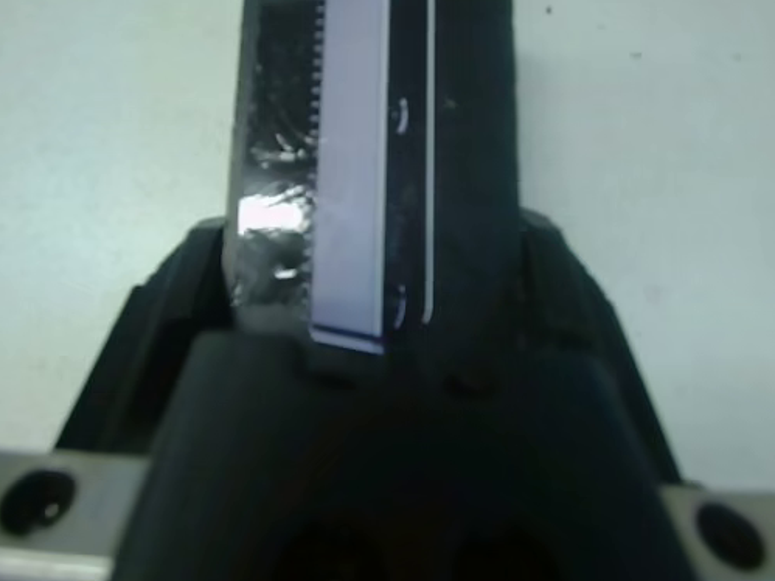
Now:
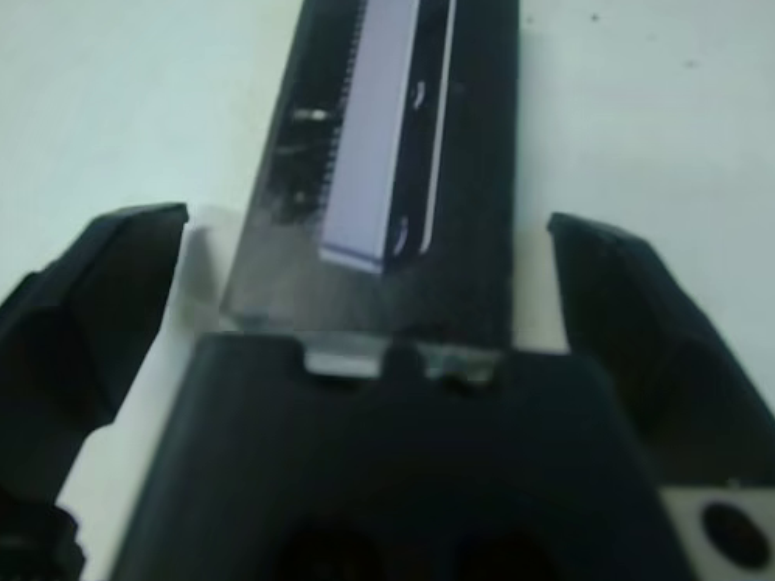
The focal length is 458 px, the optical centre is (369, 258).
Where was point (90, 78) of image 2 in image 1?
[24, 64]
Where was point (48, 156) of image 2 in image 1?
out of view
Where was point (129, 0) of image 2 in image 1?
out of view
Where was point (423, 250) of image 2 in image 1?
moved
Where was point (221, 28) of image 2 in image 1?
out of view
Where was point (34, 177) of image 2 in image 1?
out of view
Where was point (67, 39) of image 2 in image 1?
out of view
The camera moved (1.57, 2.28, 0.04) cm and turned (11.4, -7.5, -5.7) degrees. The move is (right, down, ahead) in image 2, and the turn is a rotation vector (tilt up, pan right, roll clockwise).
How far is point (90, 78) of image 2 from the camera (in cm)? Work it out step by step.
Same point in image 1: (24, 64)
Lens distortion: small
With the camera's turn undone = (24, 64) rotated by (-11.4, 7.5, 5.7) degrees = (141, 149)
Disparity in y = 149 - 78 = 71 px
Pixels from centre = 149 - 258 = -109 px
Depth = (focal length * move down - pixels from centre * move ahead) / disparity = (458 * 2.28 - (-109) * 0.04) / 71 = (1044.24 - (-4.36)) / 71 = 1048.6 / 71 = 14.8 cm
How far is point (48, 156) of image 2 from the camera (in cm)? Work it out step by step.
Same point in image 1: out of view, so can't triangulate
Depth by eye ≈ 13.8 cm
